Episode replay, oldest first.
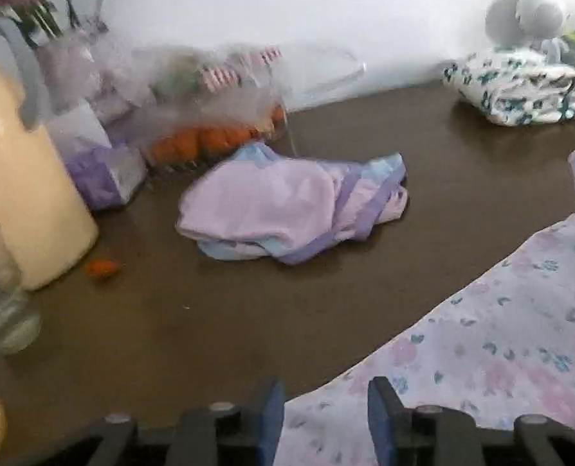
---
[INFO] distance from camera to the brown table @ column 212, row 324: 0.357 m
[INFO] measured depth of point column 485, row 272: 0.319 m
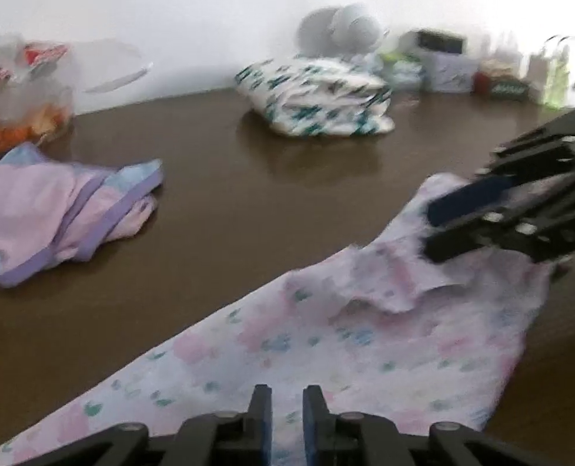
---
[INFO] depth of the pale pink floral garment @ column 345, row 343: 0.209 m
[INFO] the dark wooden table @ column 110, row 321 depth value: 0.232 m
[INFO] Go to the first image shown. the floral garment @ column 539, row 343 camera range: 0.239 m
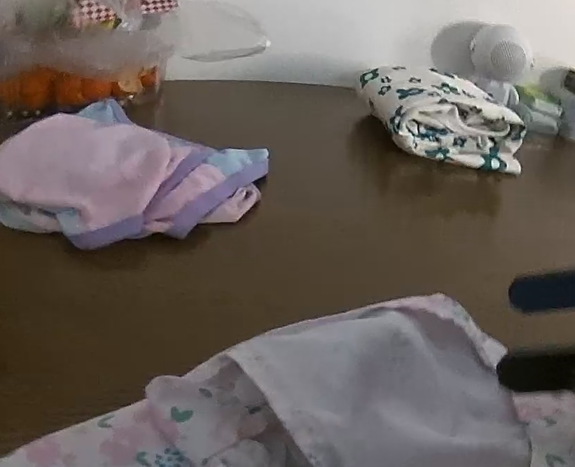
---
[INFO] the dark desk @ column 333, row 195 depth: 0.397 m
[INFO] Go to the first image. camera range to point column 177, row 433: 0.089 m
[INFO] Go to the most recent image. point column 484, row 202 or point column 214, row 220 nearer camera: point column 214, row 220
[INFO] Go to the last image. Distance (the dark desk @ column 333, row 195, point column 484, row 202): 0.133 m
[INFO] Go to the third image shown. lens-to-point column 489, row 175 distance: 0.478 m
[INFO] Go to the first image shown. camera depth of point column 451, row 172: 0.449 m
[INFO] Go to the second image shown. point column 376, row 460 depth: 0.077 m
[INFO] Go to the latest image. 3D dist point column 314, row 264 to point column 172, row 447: 0.166 m
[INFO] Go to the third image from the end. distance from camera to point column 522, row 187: 0.396 m
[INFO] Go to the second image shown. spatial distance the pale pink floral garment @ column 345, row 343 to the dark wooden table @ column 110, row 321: 0.132 m
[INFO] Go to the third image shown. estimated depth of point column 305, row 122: 0.539 m
